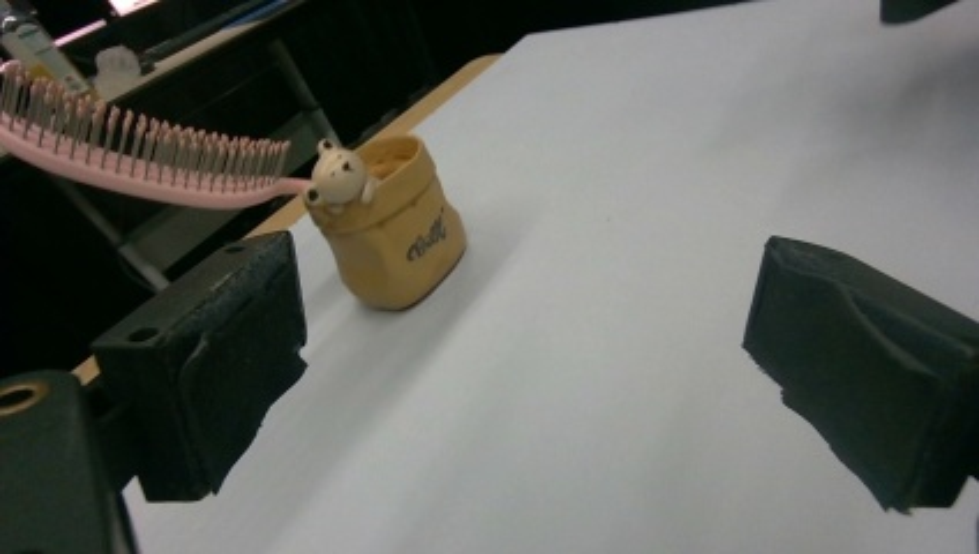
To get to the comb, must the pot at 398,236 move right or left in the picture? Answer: left
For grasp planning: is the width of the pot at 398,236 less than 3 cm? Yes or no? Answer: no
